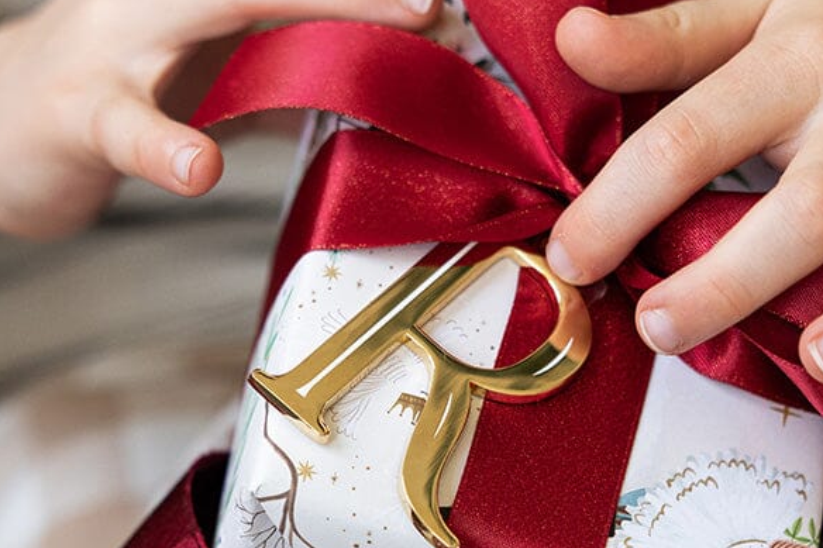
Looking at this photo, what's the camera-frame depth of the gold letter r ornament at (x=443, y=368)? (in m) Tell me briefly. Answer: 0.474 m, roughly.
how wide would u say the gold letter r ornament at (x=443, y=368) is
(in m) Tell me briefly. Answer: Something like 0.058 m.
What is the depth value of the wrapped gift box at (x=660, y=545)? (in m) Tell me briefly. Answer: About 0.473 m.
